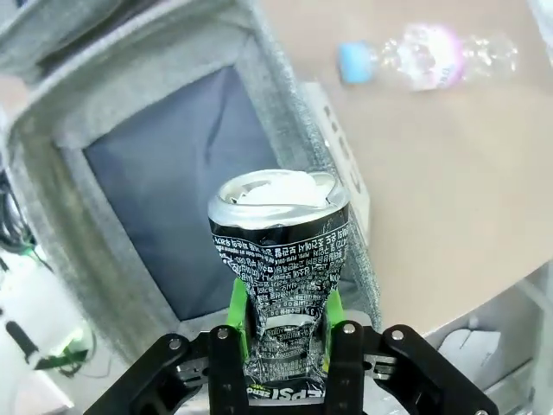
Range to point 58,108 in millimeters? -> Around 209 millimetres
Range to point 165,230 in millimeters? -> Around 279 millimetres
Range to point 452,98 in millimeters? -> Around 250 millimetres
Range to point 249,145 in millimeters? -> Around 256 millimetres
Range to point 164,152 in millimeters? -> Around 256 millimetres
Range to point 285,391 in millimeters? -> Around 120 millimetres
Estimate the distance between the camera and point 136,124. Answer in millimeters. -> Around 247 millimetres
What distance is there between point 136,124 and point 58,108 in millimeters? -> Around 73 millimetres
